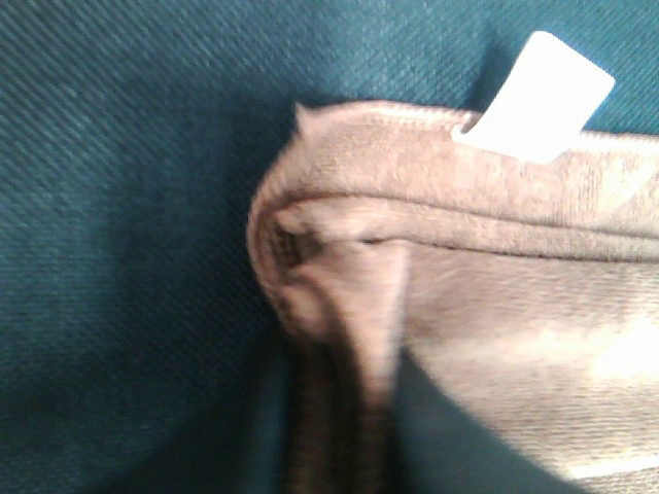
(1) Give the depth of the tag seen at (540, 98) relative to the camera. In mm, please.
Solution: 129
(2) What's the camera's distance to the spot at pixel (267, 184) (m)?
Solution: 0.115
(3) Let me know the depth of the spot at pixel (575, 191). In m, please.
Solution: 0.140
